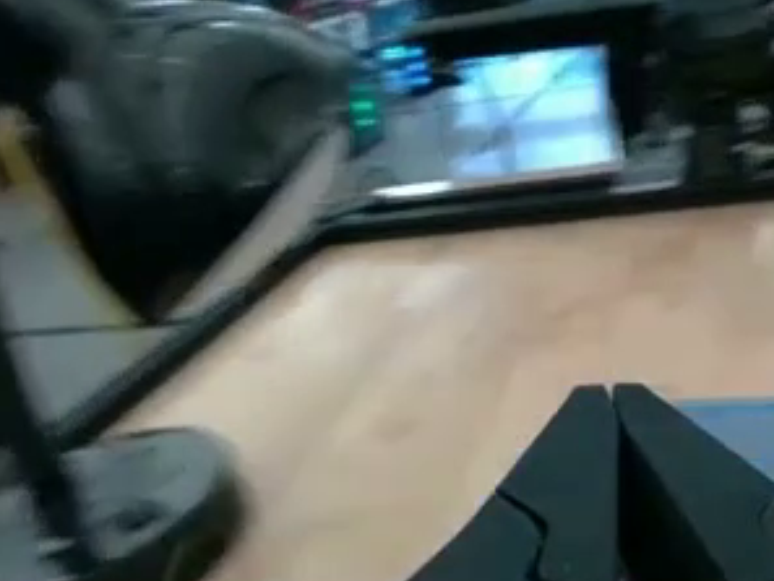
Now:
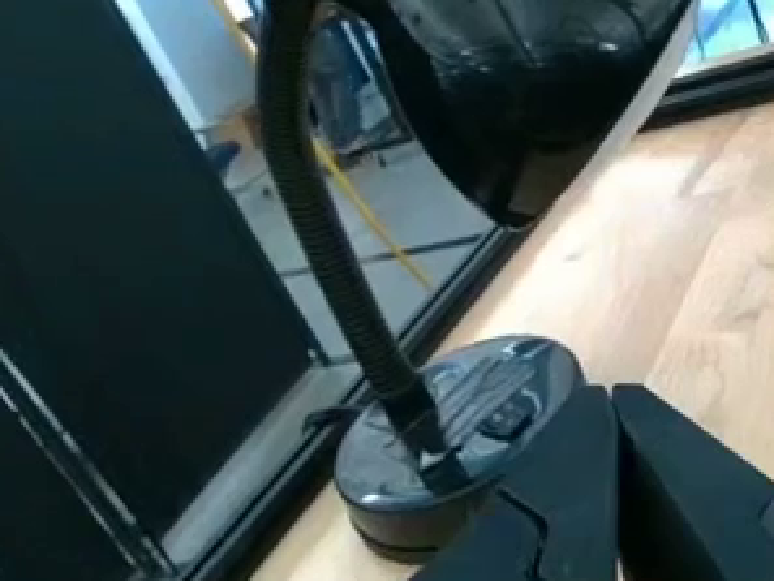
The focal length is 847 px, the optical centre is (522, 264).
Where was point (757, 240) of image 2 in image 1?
[429, 358]
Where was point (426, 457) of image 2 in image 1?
[57, 541]
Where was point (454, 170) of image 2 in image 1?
[99, 270]
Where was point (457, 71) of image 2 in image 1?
[106, 184]
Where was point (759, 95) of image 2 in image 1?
[469, 222]
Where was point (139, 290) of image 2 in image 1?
out of view
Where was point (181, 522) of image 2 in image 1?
out of view
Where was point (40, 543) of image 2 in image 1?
out of view
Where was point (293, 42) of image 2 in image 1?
out of view
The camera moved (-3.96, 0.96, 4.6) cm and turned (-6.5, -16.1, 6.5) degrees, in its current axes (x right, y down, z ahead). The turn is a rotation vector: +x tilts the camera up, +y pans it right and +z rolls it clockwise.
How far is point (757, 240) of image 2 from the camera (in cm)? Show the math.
Match in image 1: (429, 358)
Lens distortion: small
Without the rotation = (429, 358) rotated by (6.5, 16.1, -6.5) degrees = (674, 258)
Disparity in x = 674 - 757 = -83 px
Pixels from centre = 674 - 522 = 152 px
Depth = (focal length · move right - pixels from centre · move ahead) / disparity = (847 · (-3.96) - 152 · 4.6) / (-83) = (-3354.12 - 699.2) / (-83) = -4053.32 / (-83) = 48.8 cm
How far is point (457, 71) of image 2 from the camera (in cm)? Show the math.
Match in image 1: (106, 184)
Lens distortion: small
Without the rotation = (106, 184) rotated by (6.5, 16.1, -6.5) degrees = (357, 128)
Disparity in x = 357 - 457 = -100 px
Pixels from centre = 357 - 522 = -165 px
Depth = (focal length · move right - pixels from centre · move ahead) / disparity = (847 · (-3.96) - (-165) · 4.6) / (-100) = (-3354.12 - (-759)) / (-100) = -2595.12 / (-100) = 26.0 cm
